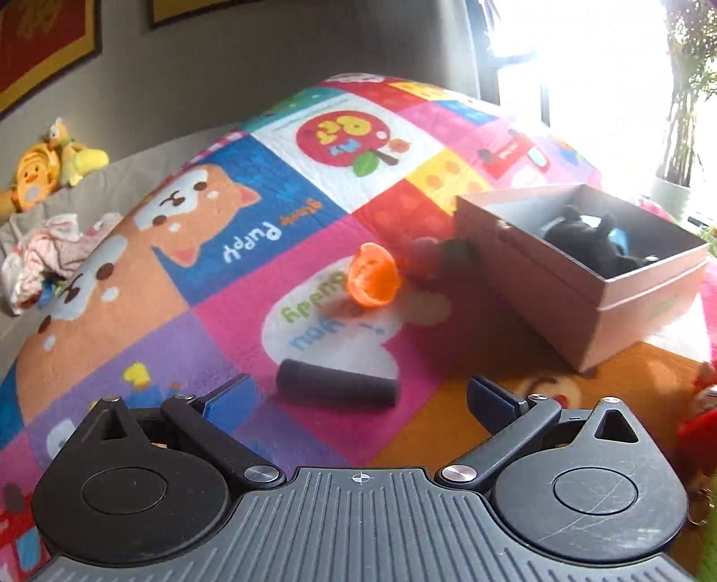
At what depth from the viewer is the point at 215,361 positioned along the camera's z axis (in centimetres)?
24.2

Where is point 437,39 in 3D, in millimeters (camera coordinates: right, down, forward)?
(188, -609, 610)

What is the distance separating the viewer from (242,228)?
1.057 feet

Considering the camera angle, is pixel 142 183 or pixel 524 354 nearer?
pixel 524 354

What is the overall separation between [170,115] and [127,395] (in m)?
1.156

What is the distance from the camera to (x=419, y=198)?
1.287ft

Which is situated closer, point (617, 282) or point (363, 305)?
point (617, 282)

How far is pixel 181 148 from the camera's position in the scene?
899 mm

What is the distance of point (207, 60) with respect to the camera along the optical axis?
91.6 centimetres

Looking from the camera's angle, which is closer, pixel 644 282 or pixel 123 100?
pixel 644 282

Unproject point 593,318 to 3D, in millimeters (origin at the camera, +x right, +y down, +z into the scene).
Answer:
(141, 14, 166)

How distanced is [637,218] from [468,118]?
0.326 m

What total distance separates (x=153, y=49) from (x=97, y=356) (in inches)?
50.76

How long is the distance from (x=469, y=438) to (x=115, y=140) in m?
1.394

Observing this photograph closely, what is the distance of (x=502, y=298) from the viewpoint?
0.273m

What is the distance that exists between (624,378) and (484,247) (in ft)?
0.547

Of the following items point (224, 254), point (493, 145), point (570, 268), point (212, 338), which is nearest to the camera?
point (570, 268)

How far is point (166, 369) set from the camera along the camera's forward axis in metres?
0.225

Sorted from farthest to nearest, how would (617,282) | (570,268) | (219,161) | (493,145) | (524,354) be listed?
(493,145) > (219,161) > (524,354) > (570,268) > (617,282)

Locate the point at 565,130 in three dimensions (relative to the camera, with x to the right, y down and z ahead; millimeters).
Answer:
(1800, -1439, 2244)

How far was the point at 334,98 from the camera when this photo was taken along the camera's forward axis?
0.480 metres

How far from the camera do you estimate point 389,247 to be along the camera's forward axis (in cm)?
35.0

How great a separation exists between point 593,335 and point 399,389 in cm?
12.9
